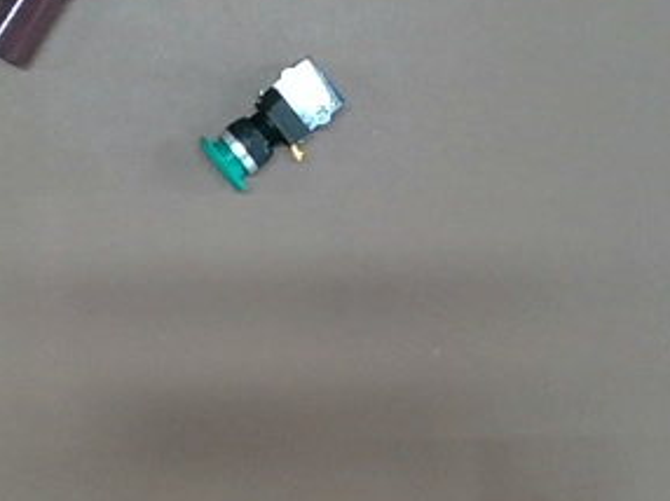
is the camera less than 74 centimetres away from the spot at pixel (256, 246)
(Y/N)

Y

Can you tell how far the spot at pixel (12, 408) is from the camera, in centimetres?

52.8

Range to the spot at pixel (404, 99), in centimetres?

52.9

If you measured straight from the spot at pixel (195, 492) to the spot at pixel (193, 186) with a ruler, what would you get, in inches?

7.4

